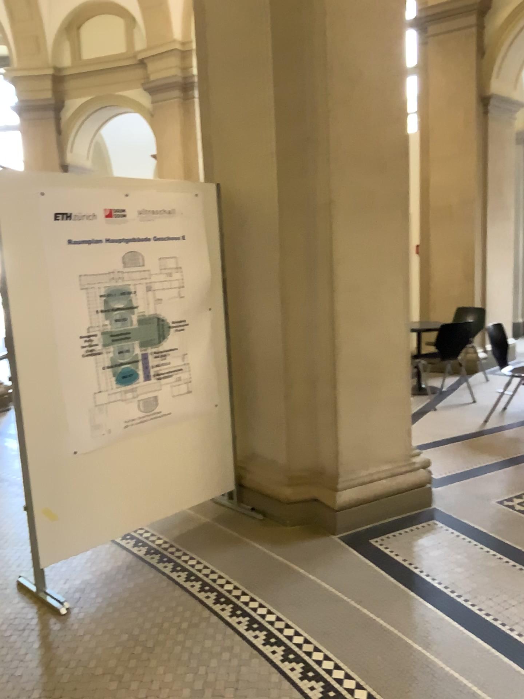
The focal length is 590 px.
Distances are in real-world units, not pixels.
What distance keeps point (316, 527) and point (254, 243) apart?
64.0 inches

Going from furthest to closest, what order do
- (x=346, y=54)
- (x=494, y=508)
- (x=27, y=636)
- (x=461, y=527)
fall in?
(x=494, y=508) → (x=461, y=527) → (x=346, y=54) → (x=27, y=636)

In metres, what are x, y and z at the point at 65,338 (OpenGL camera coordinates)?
(-0.92, 0.04, -2.71)

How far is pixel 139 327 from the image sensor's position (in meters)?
2.98

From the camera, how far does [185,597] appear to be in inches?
105

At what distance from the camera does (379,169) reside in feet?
10.3

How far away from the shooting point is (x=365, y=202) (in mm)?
3143

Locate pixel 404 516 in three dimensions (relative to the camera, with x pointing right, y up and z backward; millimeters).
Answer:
(803, -961, -3340)

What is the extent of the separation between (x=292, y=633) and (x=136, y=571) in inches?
36.0

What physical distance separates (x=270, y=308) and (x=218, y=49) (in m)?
1.48

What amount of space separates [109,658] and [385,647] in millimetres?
1075

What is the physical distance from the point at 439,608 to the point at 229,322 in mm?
1923

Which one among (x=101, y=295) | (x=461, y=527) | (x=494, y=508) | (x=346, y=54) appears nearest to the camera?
(x=101, y=295)

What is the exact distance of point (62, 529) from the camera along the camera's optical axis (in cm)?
278

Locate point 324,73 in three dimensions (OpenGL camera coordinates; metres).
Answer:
(0.32, 1.40, -3.00)

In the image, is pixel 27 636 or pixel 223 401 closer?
pixel 27 636

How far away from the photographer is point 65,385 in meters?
2.73

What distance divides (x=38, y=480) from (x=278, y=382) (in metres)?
1.37

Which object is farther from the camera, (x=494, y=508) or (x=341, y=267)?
(x=494, y=508)

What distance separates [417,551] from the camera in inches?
117

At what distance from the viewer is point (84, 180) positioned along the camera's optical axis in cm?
271

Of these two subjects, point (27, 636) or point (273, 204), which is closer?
point (27, 636)

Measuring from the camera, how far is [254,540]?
315 centimetres
